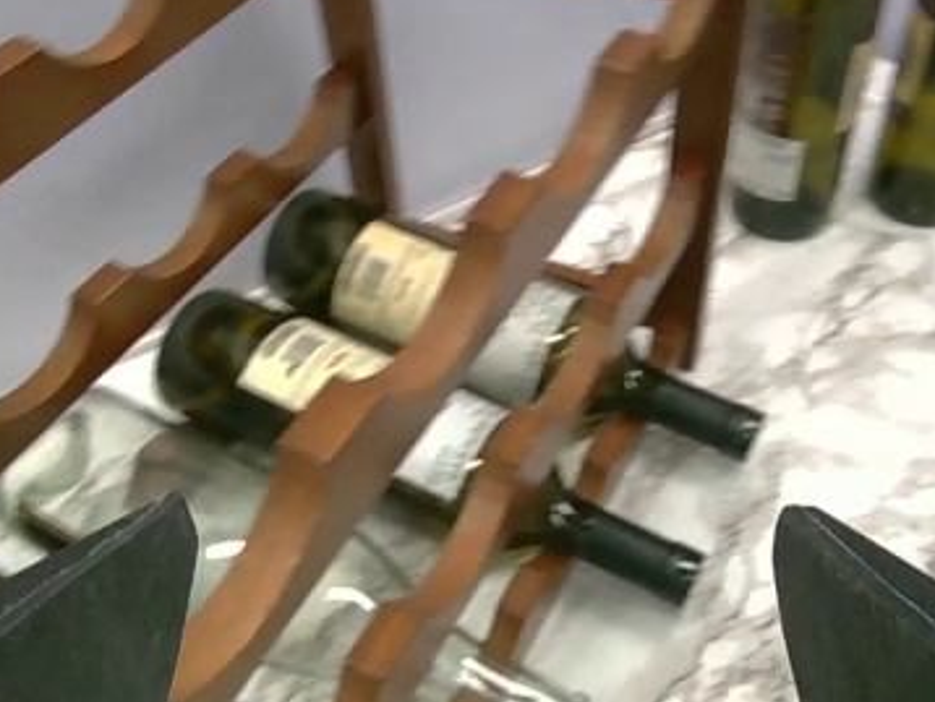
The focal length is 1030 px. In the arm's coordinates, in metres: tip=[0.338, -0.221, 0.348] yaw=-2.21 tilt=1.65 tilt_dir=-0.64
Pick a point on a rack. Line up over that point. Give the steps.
Rack: pixel (30, 95)
Where the gripper would land: below the image
Error right in the image ≈ -0.179 m
Error up in the image ≈ 0.254 m
Image right, in the arm's axes = (cos(yaw), sin(yaw)) = (cos(-2.21), sin(-2.21)) = (-0.597, -0.803)
Image up, in the arm's axes = (-sin(yaw), cos(yaw)) = (0.803, -0.597)
Move = error right × image right + error up × image up = -0.179 × (-0.597, -0.803) + 0.254 × (0.803, -0.597) = (0.311, -0.008) m
Goal = tip + move = (0.338, -0.221) + (0.311, -0.008) = (0.649, -0.229) m
Distance to move = √(0.311² + (-0.008)²) = 0.311 m
Lined up to begin with (within 0.02 m)? 0.311 ≥ 0.02, so no
